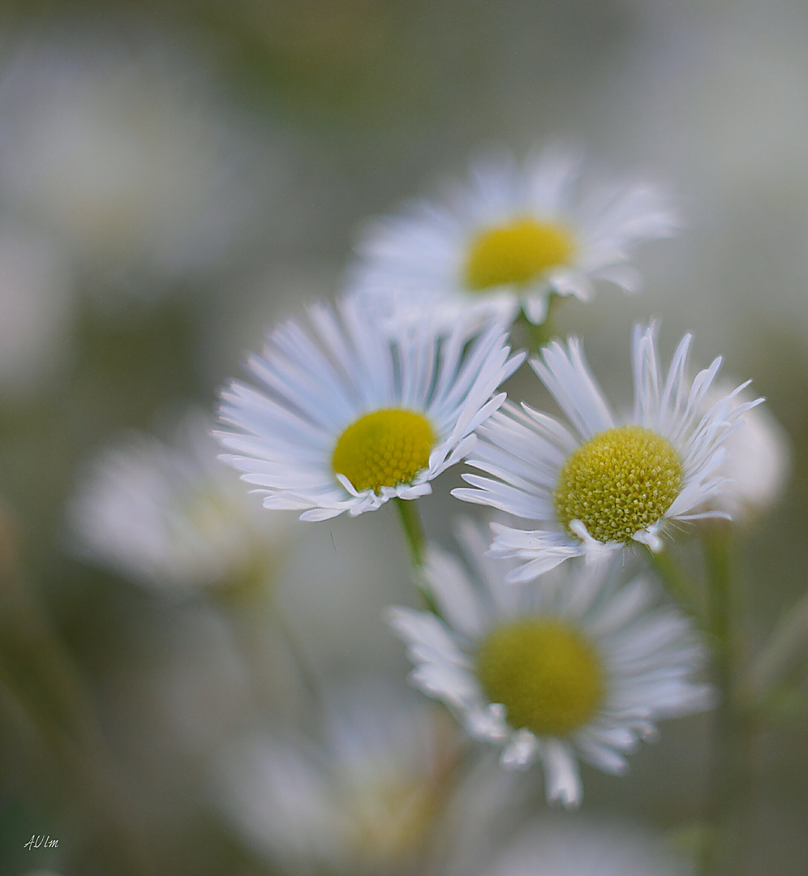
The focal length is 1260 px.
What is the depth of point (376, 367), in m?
0.072
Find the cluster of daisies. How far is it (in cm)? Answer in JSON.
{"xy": [563, 478], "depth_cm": 6.4}
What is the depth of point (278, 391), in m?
0.072
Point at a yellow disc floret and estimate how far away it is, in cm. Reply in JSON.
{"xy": [619, 483], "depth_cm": 6.2}
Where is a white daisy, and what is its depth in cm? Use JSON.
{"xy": [509, 242], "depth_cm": 8.1}
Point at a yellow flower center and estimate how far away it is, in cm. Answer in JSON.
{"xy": [542, 675], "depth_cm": 6.9}
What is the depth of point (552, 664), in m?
0.070
